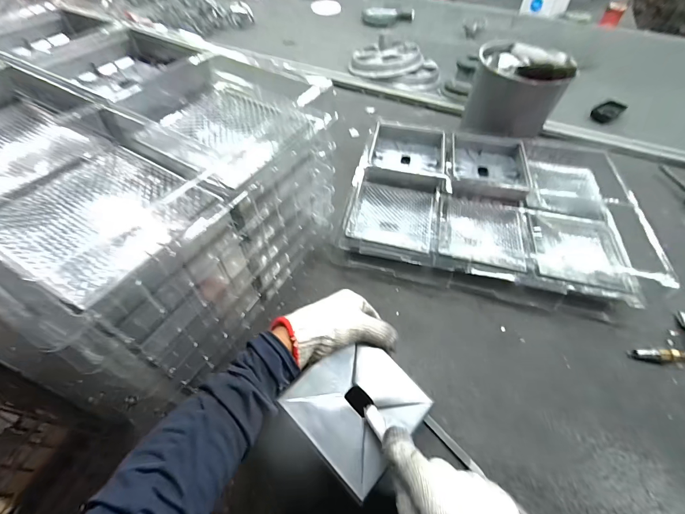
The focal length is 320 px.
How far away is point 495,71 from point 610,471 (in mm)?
646

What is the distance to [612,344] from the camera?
46.9 cm

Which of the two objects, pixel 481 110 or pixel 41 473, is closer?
pixel 481 110

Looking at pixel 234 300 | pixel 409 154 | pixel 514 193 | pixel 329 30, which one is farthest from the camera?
pixel 329 30

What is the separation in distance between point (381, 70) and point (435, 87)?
15.9cm

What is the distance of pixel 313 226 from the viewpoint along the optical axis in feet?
1.509

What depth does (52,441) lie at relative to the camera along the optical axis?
2.608 feet

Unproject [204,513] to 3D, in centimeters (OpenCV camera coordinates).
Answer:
(-11.4, 21.3, 26.6)

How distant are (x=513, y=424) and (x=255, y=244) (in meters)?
0.374

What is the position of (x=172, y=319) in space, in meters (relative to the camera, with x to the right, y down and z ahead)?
(-0.158, 0.058, 0.298)

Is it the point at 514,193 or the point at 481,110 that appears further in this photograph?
the point at 481,110

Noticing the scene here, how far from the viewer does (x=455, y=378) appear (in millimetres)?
423

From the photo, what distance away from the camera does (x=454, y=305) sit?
0.491 meters

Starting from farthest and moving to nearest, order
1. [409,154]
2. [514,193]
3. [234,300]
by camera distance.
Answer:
[409,154] > [514,193] > [234,300]

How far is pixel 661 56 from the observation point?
1.025 meters

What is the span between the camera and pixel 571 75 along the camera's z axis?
1.938ft

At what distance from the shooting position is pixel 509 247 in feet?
1.702

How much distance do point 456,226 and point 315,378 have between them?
14.34 inches

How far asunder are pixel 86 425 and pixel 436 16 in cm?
181.7

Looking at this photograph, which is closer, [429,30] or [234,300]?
[234,300]

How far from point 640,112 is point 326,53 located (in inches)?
41.61

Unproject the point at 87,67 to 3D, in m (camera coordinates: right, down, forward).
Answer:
(-0.311, -0.231, 0.392)

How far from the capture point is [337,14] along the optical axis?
127.6cm
